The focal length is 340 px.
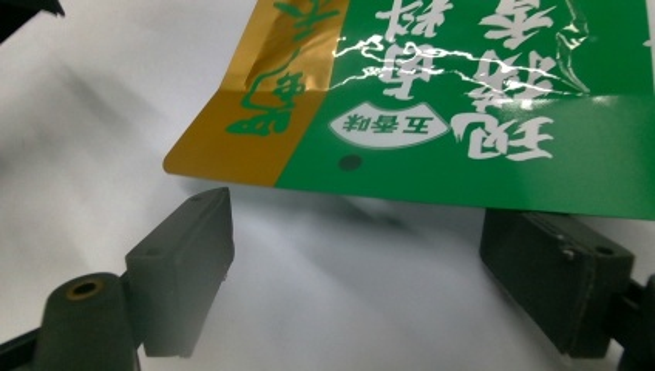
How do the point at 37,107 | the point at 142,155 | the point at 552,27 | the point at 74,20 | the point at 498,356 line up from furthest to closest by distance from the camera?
the point at 74,20 > the point at 37,107 > the point at 142,155 > the point at 552,27 > the point at 498,356

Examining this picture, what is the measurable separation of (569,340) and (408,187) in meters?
0.052

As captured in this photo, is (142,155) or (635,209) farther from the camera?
(142,155)

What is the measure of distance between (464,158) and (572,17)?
62mm

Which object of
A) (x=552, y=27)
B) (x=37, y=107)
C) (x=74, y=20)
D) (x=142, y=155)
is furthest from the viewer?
(x=74, y=20)

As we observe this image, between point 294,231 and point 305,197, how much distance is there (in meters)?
0.014

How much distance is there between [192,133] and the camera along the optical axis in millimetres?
139

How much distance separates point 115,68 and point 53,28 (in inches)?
4.16

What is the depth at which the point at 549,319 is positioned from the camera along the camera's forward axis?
0.067 metres

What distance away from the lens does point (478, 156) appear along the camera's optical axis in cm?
10.1

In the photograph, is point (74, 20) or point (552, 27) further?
point (74, 20)

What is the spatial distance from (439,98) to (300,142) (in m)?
0.052

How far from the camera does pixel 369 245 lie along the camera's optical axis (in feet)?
0.368

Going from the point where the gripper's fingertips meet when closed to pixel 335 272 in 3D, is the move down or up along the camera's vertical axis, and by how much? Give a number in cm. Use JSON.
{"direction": "down", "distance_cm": 2.3}

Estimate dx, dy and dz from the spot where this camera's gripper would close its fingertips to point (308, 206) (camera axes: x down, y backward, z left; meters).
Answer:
(0.001, -0.013, 0.016)

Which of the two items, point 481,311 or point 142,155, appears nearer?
point 481,311

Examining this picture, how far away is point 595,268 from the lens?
2.30 inches

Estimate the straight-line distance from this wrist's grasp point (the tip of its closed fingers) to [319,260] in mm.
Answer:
23

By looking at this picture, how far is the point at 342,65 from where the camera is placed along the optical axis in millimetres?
137

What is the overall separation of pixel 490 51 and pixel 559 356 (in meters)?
0.095

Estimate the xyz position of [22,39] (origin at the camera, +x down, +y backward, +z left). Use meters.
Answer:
(-0.116, -0.267, 0.243)

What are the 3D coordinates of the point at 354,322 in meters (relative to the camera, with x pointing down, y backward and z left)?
(0.043, -0.104, -0.009)

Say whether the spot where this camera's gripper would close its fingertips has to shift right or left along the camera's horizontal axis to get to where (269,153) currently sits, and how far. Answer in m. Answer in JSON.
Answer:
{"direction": "left", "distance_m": 0.030}

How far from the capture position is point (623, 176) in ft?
0.277

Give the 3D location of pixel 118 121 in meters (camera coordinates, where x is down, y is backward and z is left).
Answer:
(-0.035, -0.185, 0.116)

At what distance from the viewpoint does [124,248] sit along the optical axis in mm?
147

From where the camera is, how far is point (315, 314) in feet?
0.357
